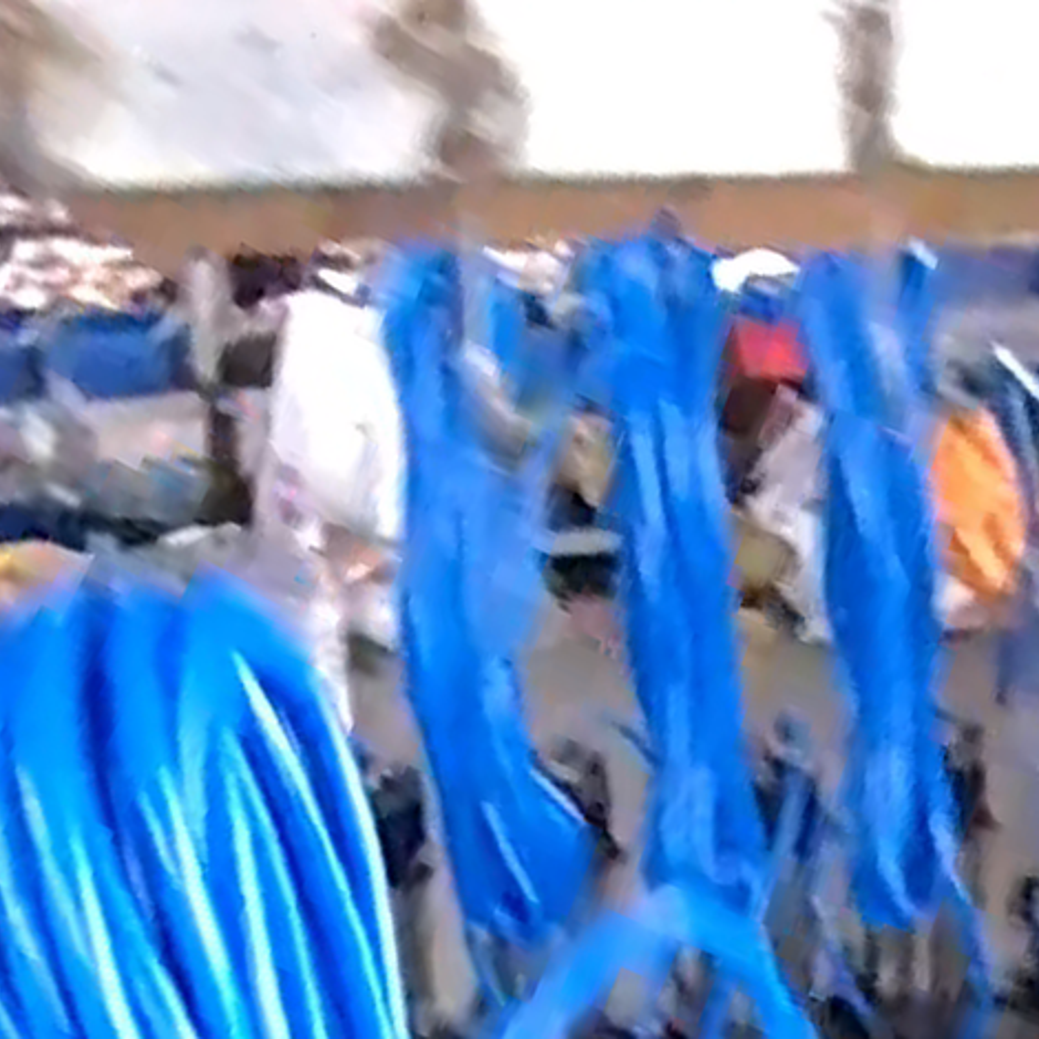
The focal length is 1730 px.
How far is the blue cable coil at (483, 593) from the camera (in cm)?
81.5
